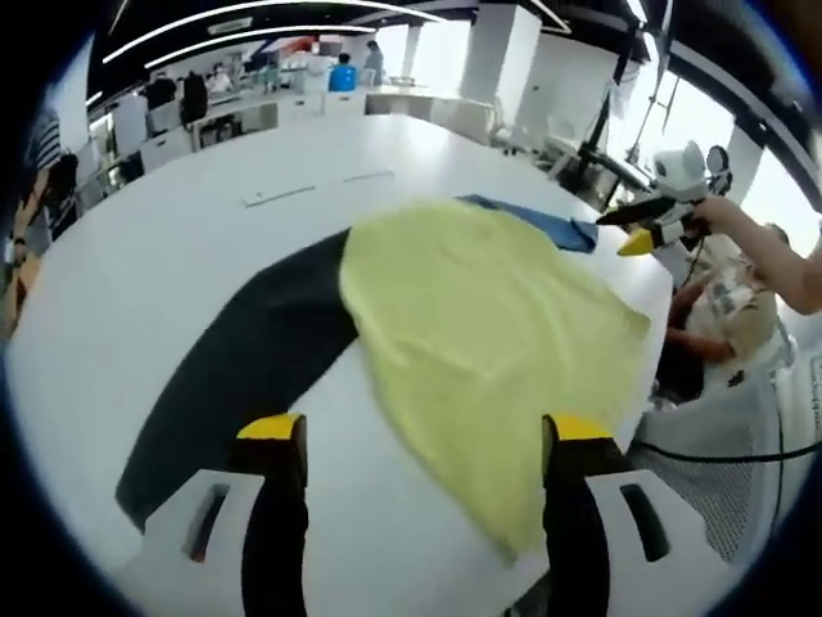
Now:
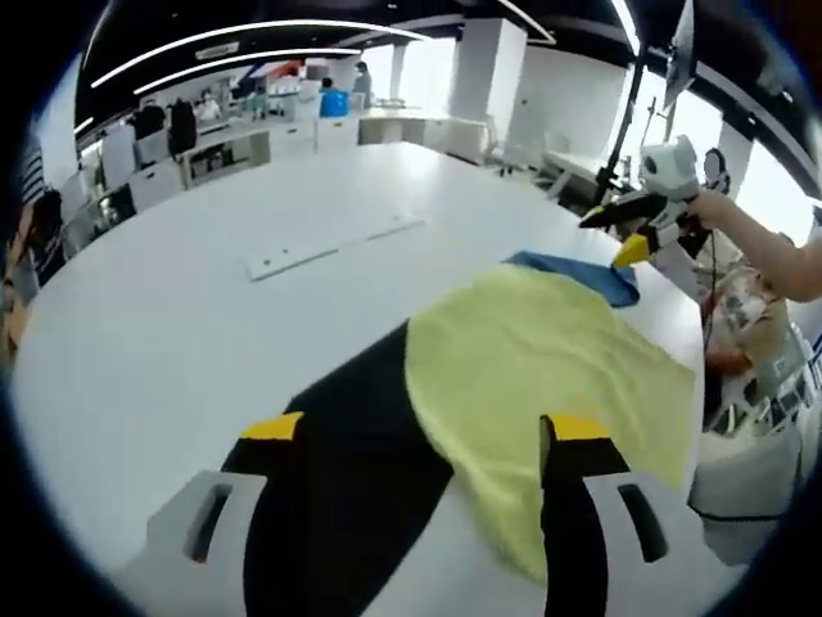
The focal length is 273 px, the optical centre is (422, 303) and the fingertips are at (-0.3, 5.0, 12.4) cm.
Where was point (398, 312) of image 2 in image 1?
[350, 228]
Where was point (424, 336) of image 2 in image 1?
[361, 238]
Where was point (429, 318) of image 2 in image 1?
[370, 227]
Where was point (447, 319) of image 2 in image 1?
[385, 229]
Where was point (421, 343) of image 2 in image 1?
[358, 243]
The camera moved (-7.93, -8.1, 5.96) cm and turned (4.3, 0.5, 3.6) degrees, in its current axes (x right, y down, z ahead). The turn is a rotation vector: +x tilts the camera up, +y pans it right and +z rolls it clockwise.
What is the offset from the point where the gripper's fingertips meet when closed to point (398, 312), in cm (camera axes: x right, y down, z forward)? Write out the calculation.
In image 1: (350, 228)
Lens distortion: too large to triangulate
Depth by eye ≈ 29.3 cm
Right of the camera = (x − centre x) × depth / focal length = (398 − 422) × 29.3 / 273 = -2.6 cm
Down from the camera = (y − centre y) × depth / focal length = (312 − 303) × 29.3 / 273 = 1.0 cm
Offset = (right, down, depth) − fingertips = (-2.6, 1.0, 29.3) − (-0.3, 5.0, 12.4) = (-2.3, -4.0, 16.9) cm
If I closed now, would that point be between the fingertips? no
